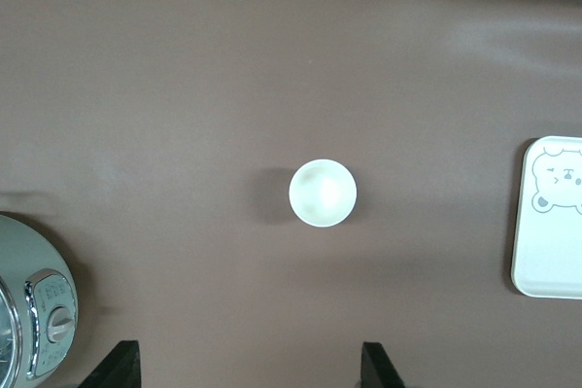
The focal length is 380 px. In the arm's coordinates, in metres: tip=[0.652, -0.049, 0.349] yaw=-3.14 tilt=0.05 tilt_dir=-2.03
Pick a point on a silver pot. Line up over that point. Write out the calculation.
Silver pot: pixel (9, 312)
Going straight down, the gripper lands at: (261, 255)
Gap right in the picture ≈ -0.256 m
Gap up in the picture ≈ -0.036 m
Picture right, in the arm's axes = (cos(yaw), sin(yaw)) = (cos(-3.14), sin(-3.14)) = (-1.000, -0.002)
Picture up, in the arm's axes = (-sin(yaw), cos(yaw)) = (0.002, -1.000)
Move = gap right × picture right + gap up × picture up = -0.256 × (-1.000, -0.002) + (-0.036) × (0.002, -1.000) = (0.256, 0.037) m
New position = tip + move = (0.652, -0.049) + (0.256, 0.037) = (0.908, -0.012) m
Distance to move = √(0.256² + 0.037²) = 0.259 m
Lined up before the move (within 0.02 m)? 0.259 ≥ 0.02, so no
